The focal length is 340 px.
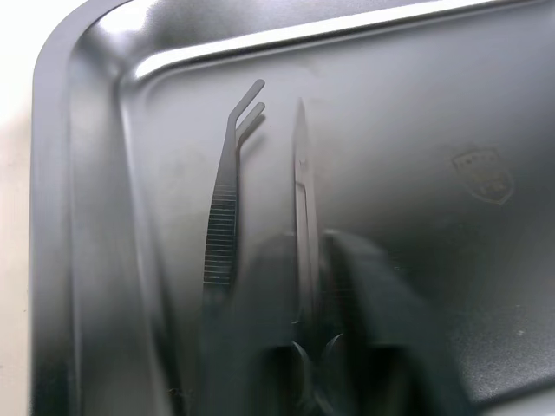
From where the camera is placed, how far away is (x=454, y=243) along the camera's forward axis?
0.113 m

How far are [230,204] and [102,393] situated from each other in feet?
0.218

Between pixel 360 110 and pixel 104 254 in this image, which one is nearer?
pixel 104 254

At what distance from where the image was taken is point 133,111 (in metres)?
0.131

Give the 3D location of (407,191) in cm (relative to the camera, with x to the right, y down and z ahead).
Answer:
(4.6, -0.6, 12.0)

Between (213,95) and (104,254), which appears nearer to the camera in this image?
(104,254)

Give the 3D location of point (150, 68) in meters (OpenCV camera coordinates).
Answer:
(-0.051, -0.056, 0.136)

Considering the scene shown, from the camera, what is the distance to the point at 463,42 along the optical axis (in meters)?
0.152

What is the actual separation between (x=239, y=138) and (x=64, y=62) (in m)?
0.071

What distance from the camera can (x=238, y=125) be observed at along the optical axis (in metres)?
0.131

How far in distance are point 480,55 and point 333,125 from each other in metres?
0.083

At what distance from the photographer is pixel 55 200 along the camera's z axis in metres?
0.099

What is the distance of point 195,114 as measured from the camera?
132 millimetres

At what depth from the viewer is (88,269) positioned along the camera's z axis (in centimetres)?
10.2

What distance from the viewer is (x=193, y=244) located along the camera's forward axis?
113 mm

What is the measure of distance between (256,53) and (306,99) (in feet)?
0.103

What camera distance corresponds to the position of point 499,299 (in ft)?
0.345

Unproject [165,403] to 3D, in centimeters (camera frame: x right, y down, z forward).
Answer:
(-3.3, 5.7, 9.9)

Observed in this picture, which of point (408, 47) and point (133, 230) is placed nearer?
point (133, 230)

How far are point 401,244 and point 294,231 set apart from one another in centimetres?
3.5

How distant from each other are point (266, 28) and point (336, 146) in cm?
6.2
